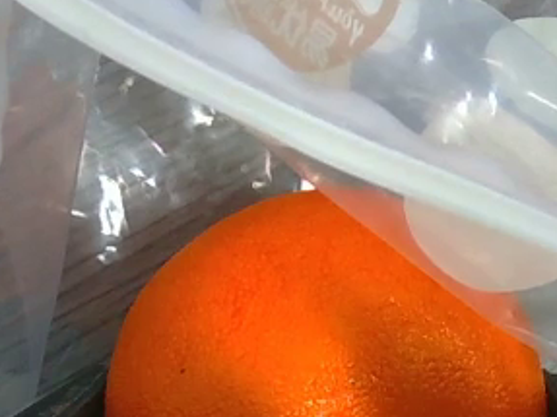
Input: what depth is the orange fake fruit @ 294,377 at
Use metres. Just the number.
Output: 0.106
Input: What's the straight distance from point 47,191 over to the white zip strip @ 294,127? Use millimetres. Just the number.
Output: 62
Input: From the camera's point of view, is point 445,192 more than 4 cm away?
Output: Yes.
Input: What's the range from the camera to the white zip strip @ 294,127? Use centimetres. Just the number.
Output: 10.2
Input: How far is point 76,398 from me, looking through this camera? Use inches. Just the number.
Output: 4.9
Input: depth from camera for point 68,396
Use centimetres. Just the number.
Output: 12.6
